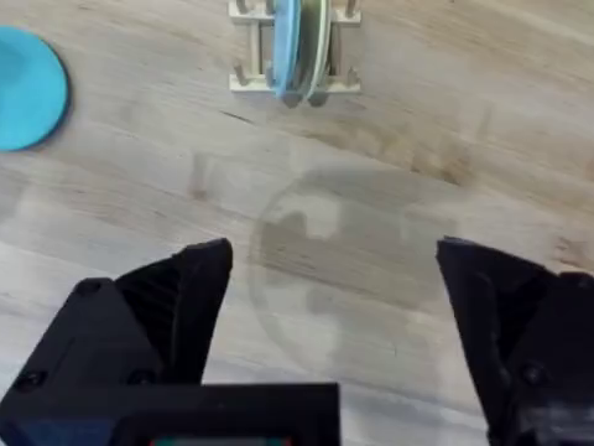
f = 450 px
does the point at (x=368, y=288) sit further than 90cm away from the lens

Nope

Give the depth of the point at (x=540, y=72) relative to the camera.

44.9cm or so.

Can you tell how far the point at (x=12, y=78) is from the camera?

About 44.3cm from the camera.

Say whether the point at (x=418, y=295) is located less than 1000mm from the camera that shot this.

Yep

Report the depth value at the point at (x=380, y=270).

I'd estimate 45.7cm.

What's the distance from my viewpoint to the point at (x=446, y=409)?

About 46.3cm.

